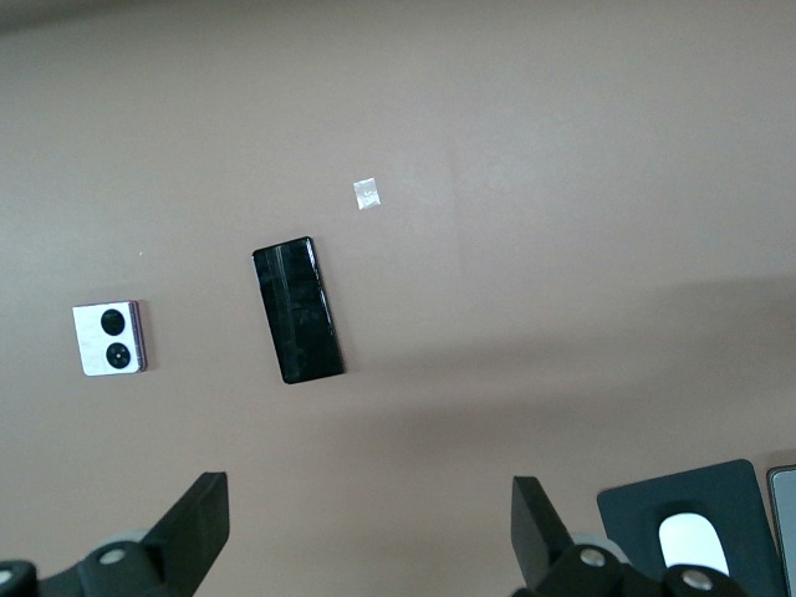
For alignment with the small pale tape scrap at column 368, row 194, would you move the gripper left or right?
Left
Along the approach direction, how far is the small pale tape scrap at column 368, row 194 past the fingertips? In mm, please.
370 millimetres
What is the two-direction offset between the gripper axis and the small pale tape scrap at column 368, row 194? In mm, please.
Left 26 millimetres / up 148 millimetres
